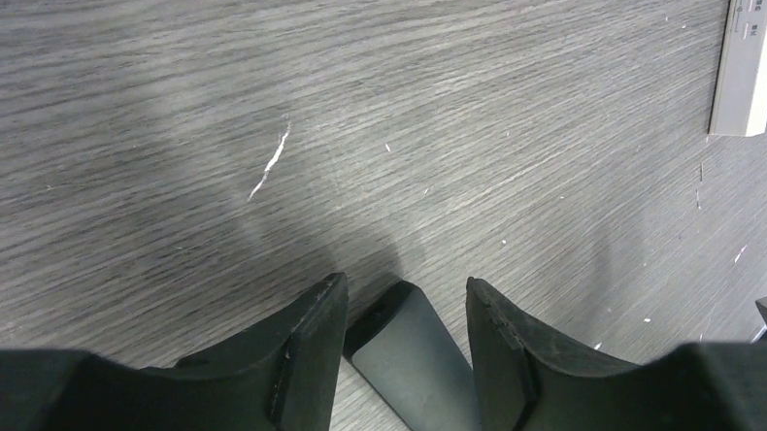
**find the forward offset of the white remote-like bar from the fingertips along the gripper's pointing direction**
165 mm

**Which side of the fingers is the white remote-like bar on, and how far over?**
right 225 mm

